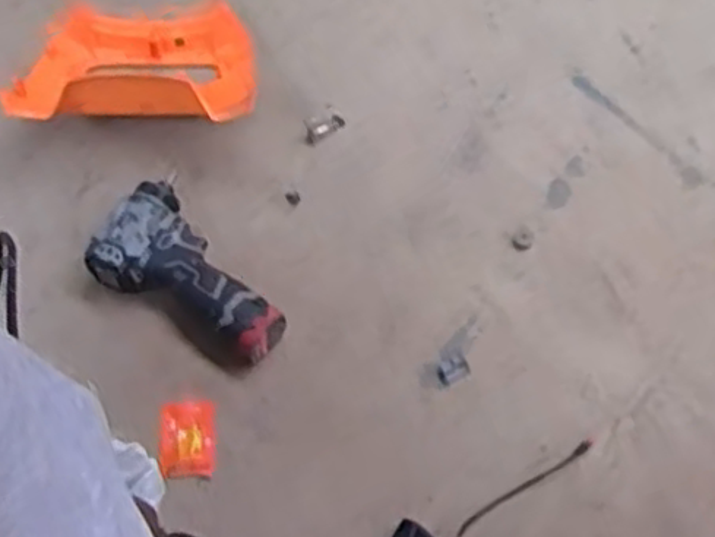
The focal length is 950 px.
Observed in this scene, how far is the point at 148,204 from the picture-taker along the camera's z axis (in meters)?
0.898

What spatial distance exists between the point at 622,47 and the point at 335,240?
39.0 centimetres

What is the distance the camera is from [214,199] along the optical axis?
0.956m

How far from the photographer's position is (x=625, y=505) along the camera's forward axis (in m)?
0.811

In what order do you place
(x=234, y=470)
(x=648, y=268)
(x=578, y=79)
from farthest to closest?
1. (x=578, y=79)
2. (x=648, y=268)
3. (x=234, y=470)

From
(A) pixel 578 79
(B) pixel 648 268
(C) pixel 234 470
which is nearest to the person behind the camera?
(C) pixel 234 470

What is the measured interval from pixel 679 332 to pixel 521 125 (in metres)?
0.271

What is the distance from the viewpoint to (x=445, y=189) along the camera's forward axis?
0.968 meters

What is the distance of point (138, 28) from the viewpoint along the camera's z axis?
102.6 centimetres

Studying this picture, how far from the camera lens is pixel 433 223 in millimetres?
950

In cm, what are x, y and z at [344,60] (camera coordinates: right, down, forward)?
(-1.5, -22.7, 103.9)

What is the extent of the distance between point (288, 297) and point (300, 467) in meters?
0.165

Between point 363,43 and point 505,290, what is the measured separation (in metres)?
0.331

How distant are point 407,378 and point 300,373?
0.322ft

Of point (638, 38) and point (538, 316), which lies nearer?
point (538, 316)

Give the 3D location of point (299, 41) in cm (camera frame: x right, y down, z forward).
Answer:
(-6.5, -25.1, 105.2)

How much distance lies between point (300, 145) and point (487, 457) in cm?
37.5

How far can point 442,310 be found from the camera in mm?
905

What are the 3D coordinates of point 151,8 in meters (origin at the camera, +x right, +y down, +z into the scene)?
(-0.230, -0.290, 1.054)

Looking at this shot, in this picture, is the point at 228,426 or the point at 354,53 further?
the point at 354,53

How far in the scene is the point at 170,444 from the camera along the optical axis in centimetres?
83.9

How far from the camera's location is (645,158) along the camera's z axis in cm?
97.8

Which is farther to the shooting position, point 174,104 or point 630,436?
point 174,104
